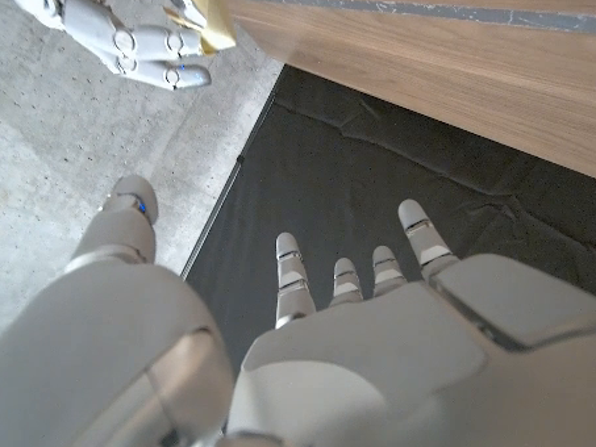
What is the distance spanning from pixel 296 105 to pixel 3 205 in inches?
34.38

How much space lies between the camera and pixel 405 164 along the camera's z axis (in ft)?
2.119

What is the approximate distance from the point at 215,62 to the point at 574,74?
900 millimetres

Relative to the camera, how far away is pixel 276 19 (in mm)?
707

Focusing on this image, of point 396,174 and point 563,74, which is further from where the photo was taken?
point 396,174

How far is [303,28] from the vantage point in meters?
0.656

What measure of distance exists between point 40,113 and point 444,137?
98.6 cm

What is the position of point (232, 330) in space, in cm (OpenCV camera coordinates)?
(-19.5, 29.2, 85.7)

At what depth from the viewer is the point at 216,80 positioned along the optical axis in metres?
0.971

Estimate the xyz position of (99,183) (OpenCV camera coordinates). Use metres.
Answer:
(-0.620, -0.114, 0.913)

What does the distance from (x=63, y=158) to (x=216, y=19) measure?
888 mm

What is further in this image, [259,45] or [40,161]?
[259,45]

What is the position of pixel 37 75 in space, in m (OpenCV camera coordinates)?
(-0.642, -0.334, 0.727)

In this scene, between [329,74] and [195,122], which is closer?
[329,74]

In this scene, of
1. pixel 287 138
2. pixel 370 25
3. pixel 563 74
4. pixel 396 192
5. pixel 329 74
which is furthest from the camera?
pixel 287 138

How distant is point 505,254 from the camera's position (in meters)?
0.491

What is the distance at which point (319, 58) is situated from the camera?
2.448 feet

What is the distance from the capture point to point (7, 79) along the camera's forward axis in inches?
27.66

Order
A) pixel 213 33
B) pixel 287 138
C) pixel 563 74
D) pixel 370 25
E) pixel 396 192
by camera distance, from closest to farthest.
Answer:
pixel 213 33, pixel 563 74, pixel 370 25, pixel 396 192, pixel 287 138

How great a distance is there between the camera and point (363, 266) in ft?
2.082

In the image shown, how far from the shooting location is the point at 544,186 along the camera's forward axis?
495 mm

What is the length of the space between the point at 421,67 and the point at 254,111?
73.0 centimetres

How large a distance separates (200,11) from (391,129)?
0.585m
